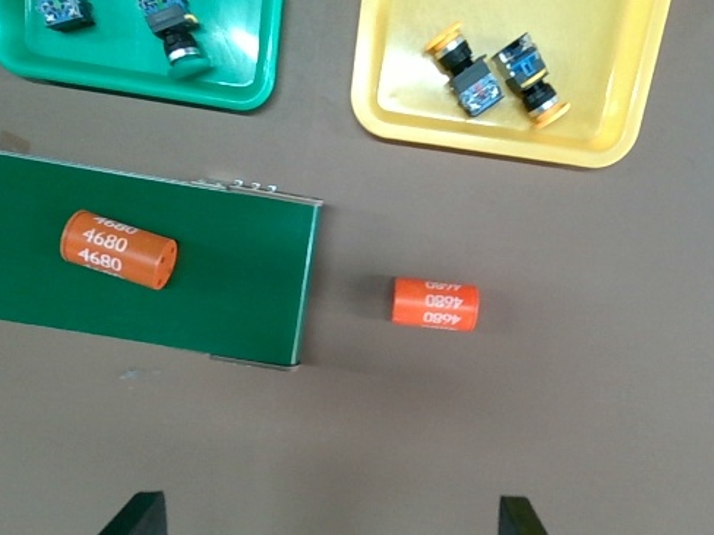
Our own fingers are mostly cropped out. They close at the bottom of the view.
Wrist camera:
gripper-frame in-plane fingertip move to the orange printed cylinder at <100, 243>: left 219 millimeters; up 74 millimeters
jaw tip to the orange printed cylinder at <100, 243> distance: 400 millimeters
